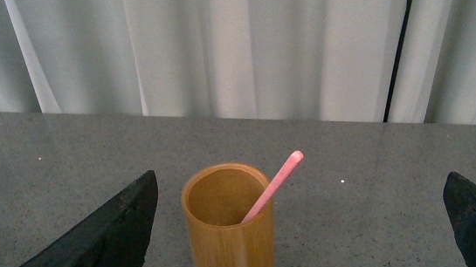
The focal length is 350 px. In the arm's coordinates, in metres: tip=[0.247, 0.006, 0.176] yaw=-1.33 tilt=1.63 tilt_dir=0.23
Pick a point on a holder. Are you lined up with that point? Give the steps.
Holder: at (231, 247)
Where the gripper would land if lowered straight down: below the image
Offset right in the image ≈ -0.039 m
Offset up in the image ≈ 0.123 m
Image right, in the arm's axes = (cos(yaw), sin(yaw)) = (cos(-1.33), sin(-1.33)) = (0.238, -0.971)
Image up, in the arm's axes = (-sin(yaw), cos(yaw)) = (0.971, 0.238)
Move = offset right × image right + offset up × image up = -0.039 × (0.238, -0.971) + 0.123 × (0.971, 0.238) = (0.110, 0.067) m
New position = tip + move = (0.247, 0.006) + (0.110, 0.067) = (0.357, 0.073) m
Distance to move = √(0.110² + 0.067²) = 0.129 m
Lined up (within 0.02 m)? 0.129 ≥ 0.02, so no
